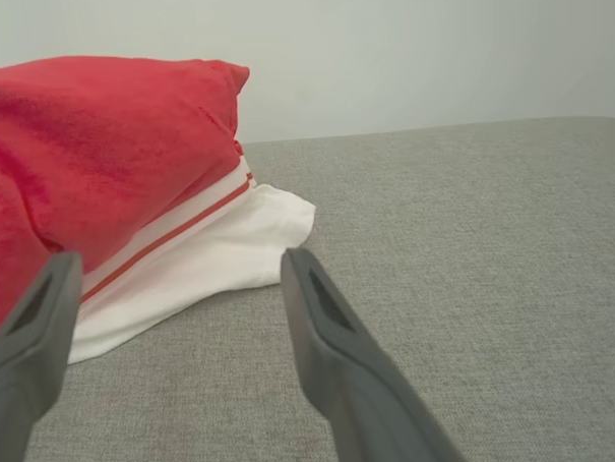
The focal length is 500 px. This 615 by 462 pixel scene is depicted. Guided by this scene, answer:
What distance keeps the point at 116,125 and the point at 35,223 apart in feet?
0.17

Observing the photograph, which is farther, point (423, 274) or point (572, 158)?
point (572, 158)

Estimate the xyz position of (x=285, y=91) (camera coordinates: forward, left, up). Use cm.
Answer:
(59.8, 2.7, 16.4)

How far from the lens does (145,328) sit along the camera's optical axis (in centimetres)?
23.2

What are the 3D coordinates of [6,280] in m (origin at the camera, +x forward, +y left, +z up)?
(0.172, 0.114, -0.019)

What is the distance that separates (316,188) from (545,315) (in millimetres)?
161

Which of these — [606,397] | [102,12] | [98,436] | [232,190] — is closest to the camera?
[98,436]

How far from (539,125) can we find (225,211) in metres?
0.34

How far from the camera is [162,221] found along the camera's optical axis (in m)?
0.23

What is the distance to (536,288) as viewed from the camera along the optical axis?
266mm

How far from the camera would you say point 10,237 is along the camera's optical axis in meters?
0.17

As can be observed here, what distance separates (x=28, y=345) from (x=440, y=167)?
34.7cm

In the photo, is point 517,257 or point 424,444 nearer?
point 424,444

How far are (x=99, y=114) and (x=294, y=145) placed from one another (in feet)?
0.89

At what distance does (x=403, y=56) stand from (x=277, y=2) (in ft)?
0.50

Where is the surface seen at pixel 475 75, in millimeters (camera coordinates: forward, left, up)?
(615, -184, 174)

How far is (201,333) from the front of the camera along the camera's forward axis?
0.23 metres

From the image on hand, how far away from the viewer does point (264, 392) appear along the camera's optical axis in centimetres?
20.7

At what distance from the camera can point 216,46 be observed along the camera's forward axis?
562mm

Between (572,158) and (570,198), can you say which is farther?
(572,158)

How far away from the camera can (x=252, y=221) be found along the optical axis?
26.4cm

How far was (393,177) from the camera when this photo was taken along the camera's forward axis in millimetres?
370

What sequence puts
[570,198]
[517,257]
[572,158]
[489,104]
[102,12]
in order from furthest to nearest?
[489,104] → [102,12] → [572,158] → [570,198] → [517,257]
